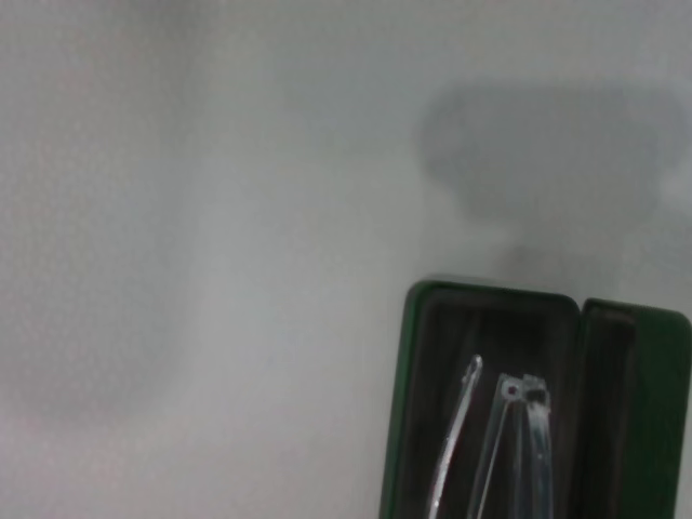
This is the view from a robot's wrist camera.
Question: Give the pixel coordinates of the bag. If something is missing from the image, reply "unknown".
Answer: unknown

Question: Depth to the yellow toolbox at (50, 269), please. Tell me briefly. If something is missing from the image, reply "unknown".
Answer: unknown

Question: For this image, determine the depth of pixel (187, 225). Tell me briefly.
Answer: Around 24.3 cm.

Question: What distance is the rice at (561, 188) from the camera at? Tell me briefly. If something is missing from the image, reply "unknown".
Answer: unknown

